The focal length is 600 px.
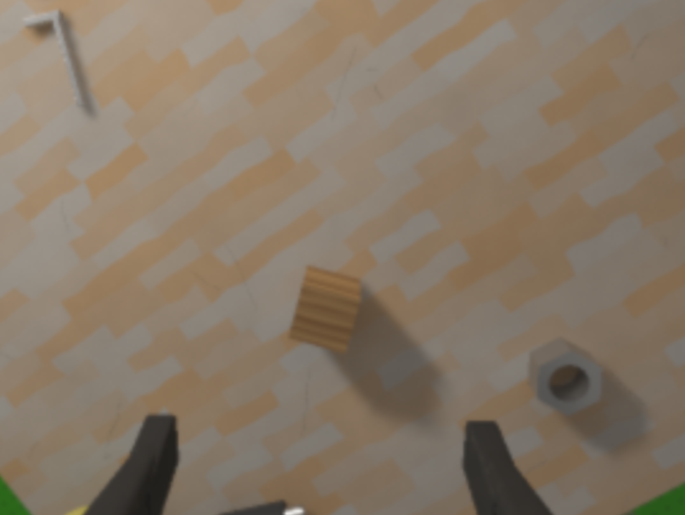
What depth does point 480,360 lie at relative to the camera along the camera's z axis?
0.923ft

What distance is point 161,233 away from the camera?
0.877 feet

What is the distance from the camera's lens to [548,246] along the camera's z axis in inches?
10.41

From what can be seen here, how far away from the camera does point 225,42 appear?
24.1 centimetres

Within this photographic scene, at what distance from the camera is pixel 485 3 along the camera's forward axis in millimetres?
234

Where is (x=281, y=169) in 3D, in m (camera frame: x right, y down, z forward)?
(-0.027, -0.039, 0.257)

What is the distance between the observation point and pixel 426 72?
0.243m

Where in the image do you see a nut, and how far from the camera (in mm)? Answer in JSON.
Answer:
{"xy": [576, 386], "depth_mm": 277}

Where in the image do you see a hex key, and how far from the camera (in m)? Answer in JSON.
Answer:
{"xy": [64, 49], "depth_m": 0.239}

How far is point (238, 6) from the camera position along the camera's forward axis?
0.236 m

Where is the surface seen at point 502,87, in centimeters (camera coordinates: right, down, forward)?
(6.6, -7.0, 24.4)

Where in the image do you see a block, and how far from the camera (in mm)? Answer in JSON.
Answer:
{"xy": [327, 309], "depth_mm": 250}

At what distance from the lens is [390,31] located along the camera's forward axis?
0.238 metres
